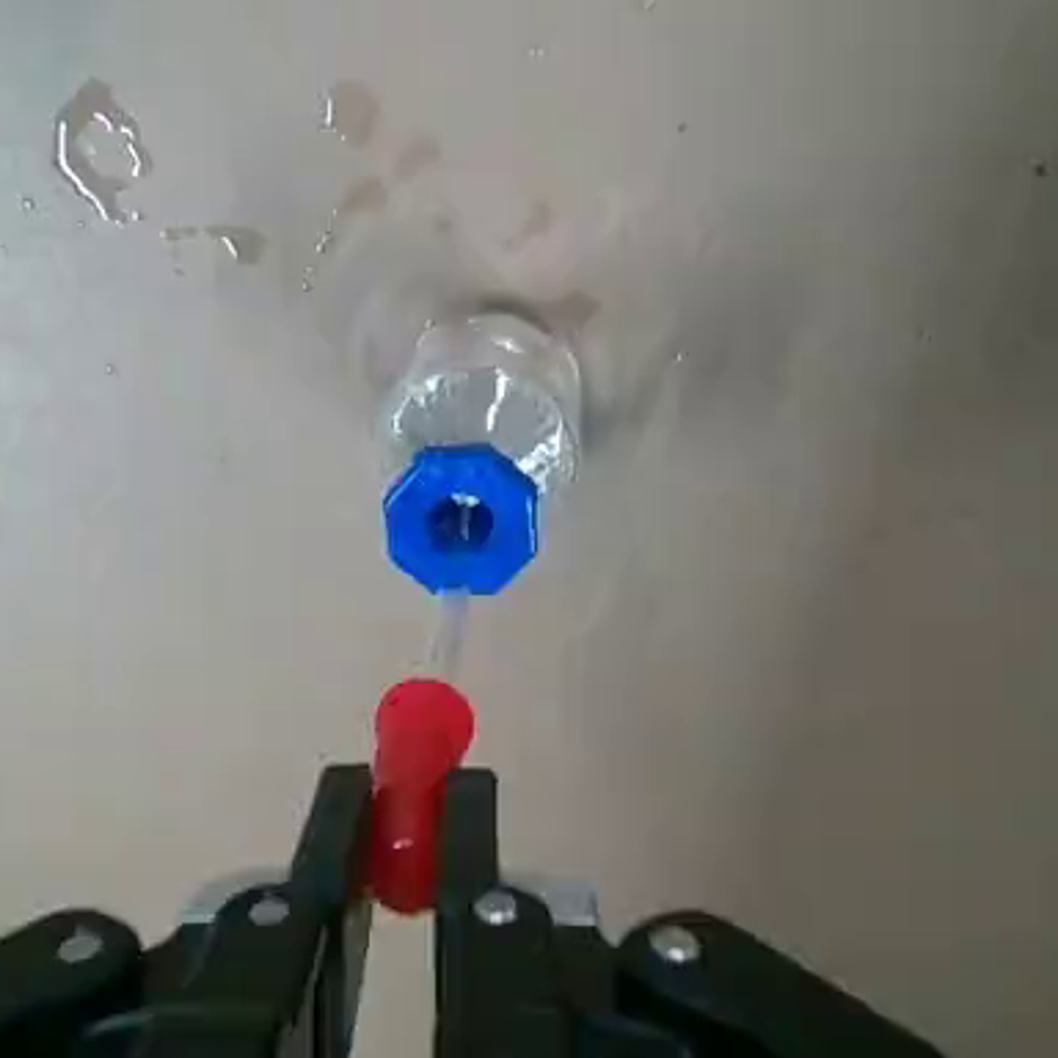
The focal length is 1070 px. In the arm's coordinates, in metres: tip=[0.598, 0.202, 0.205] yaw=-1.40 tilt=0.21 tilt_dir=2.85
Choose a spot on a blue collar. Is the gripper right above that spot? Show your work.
Blue collar: pixel (458, 519)
Spot straight below the gripper: (474, 563)
Gap right in the image ≈ -0.004 m
Gap up in the image ≈ 0.009 m
Image right, in the arm's axes = (cos(yaw), sin(yaw)) = (cos(-1.40), sin(-1.40)) = (0.170, -0.985)
Image up, in the arm's axes = (-sin(yaw), cos(yaw)) = (0.985, 0.170)
Move = gap right × image right + gap up × image up = -0.004 × (0.170, -0.985) + 0.009 × (0.985, 0.170) = (0.008, 0.005) m
New position = tip + move = (0.598, 0.202) + (0.008, 0.005) = (0.606, 0.207) m
Distance to move = √(0.008² + 0.005²) = 0.009 m
Lined up (within 0.02 m)? 0.009 < 0.02, so yes
